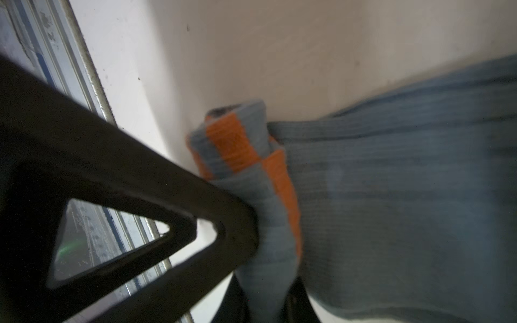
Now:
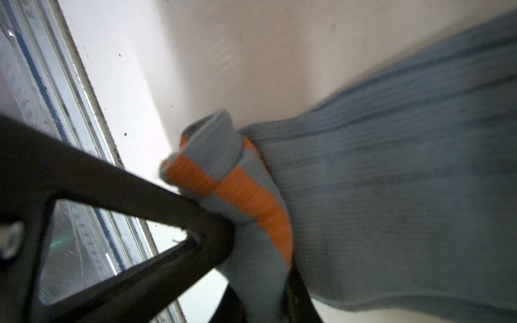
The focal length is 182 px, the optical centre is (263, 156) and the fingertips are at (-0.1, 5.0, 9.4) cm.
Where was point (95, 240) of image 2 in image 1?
[109, 252]
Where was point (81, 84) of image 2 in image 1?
[95, 93]
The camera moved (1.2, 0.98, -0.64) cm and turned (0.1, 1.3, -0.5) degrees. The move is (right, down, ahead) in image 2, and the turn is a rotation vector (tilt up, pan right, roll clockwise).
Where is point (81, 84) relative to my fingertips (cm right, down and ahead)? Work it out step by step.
In image 1: (95, 93)
Lens distortion: small, but non-square pixels can throw off triangulation
Depth by eye ≈ 14.3 cm
Right of the camera ≈ -14.5 cm
Down from the camera ≈ -5.4 cm
Offset = (right, down, depth) - fingertips = (-14.5, -5.4, 14.3) - (-0.1, 5.0, 9.4) = (-14.4, -10.4, 4.9) cm
Between the fingers? no
